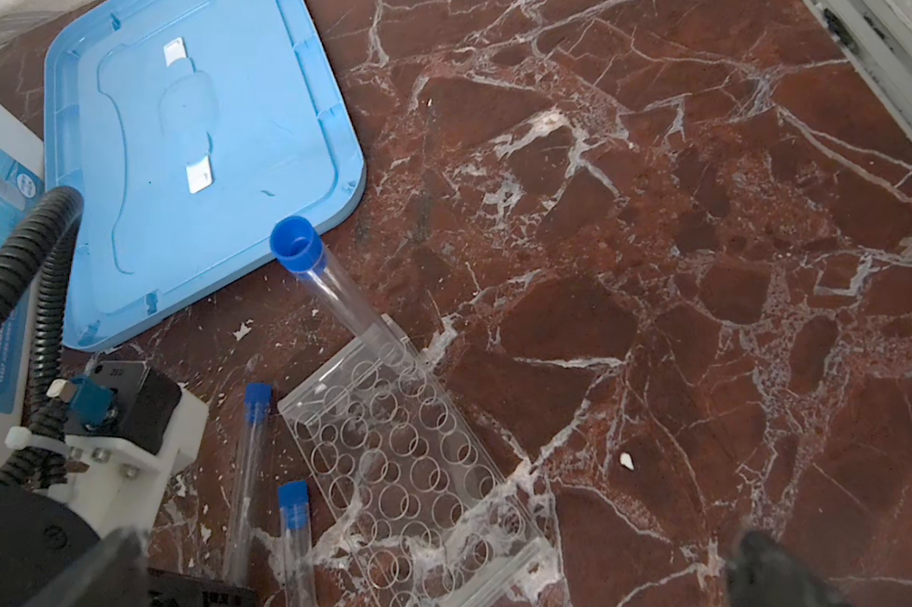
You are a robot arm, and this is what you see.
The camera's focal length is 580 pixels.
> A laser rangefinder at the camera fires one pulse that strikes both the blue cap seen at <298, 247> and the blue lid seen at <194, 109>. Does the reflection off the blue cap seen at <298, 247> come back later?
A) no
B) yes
A) no
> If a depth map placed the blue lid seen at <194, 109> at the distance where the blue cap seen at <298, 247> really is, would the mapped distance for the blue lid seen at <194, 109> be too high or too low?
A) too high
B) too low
B) too low
